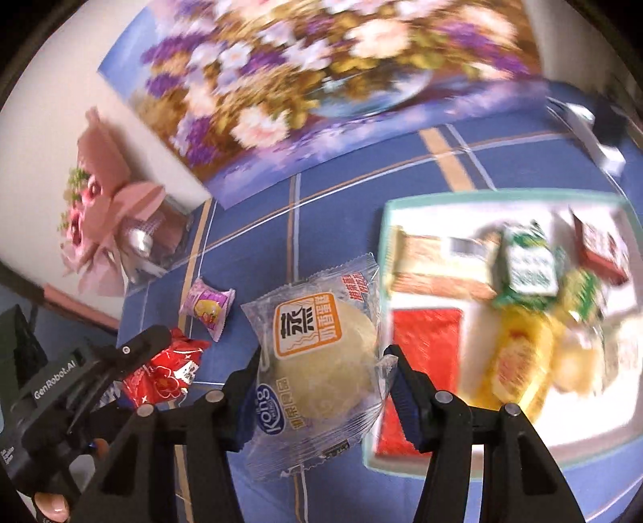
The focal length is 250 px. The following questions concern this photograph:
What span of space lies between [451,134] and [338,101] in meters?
0.154

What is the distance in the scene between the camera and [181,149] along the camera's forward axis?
30.3cm

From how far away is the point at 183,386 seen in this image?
139 mm

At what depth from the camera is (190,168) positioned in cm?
33.6

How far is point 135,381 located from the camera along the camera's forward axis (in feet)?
0.407

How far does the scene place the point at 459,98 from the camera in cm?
22.4

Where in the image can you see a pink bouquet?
[101,217]

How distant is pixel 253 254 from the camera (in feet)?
1.082

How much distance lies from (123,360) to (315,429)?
0.115m

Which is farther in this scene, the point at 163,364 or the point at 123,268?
the point at 123,268

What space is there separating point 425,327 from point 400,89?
0.934 ft

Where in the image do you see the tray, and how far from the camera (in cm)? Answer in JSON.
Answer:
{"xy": [385, 258], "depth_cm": 20.3}

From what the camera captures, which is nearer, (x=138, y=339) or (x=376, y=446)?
(x=138, y=339)

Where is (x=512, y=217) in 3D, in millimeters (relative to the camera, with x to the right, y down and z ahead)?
(180, -62, 181)

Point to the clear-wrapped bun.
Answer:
(318, 358)

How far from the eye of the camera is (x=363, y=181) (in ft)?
0.939

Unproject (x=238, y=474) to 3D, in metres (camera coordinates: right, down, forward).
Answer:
(-0.103, 0.227, 0.212)

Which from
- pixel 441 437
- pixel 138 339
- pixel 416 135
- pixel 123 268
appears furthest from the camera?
pixel 123 268

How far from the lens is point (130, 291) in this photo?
0.560 meters

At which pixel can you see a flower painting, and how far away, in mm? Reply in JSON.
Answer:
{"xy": [322, 81], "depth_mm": 231}

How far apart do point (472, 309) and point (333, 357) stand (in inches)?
5.73
